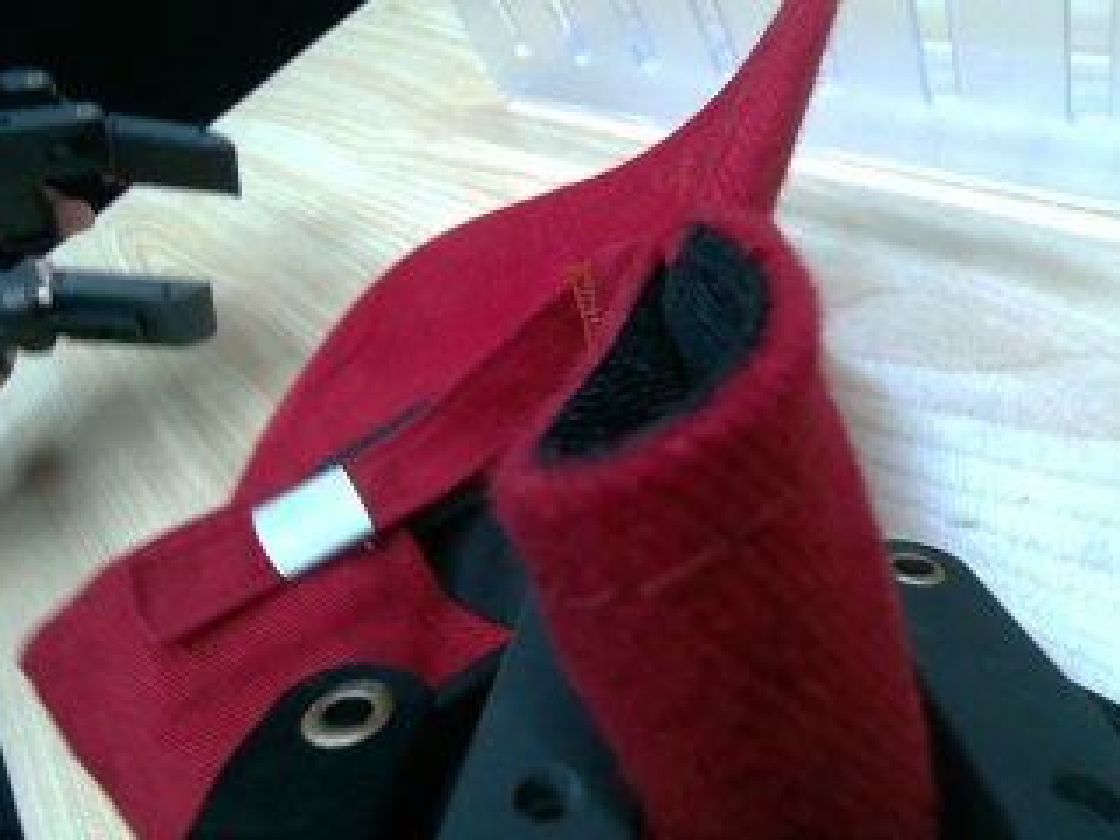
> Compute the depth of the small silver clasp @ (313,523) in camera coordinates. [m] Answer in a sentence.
From the viewpoint of this photo, the small silver clasp @ (313,523) is 0.205 metres away.
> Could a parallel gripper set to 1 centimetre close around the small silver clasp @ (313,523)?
no
